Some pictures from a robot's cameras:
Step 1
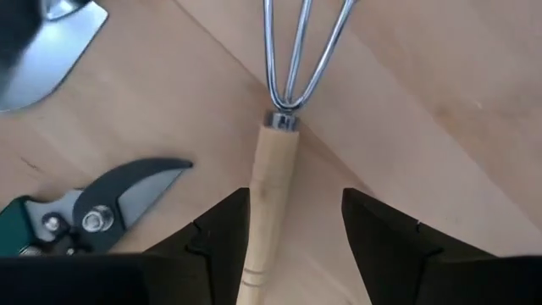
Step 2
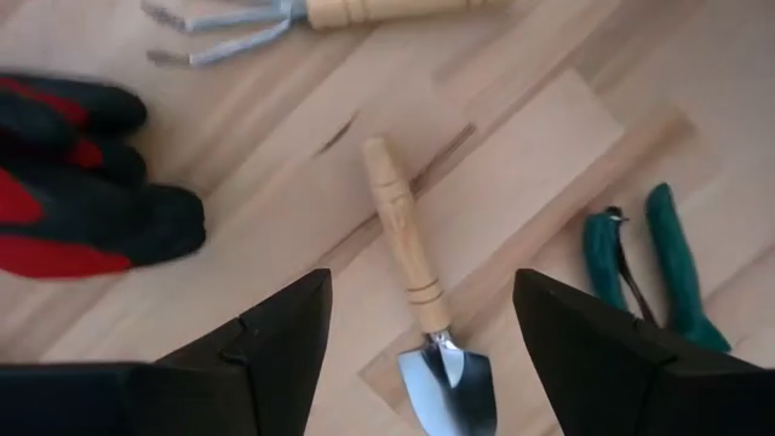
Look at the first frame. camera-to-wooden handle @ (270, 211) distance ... 12 centimetres
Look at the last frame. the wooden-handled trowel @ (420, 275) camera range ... 18 centimetres
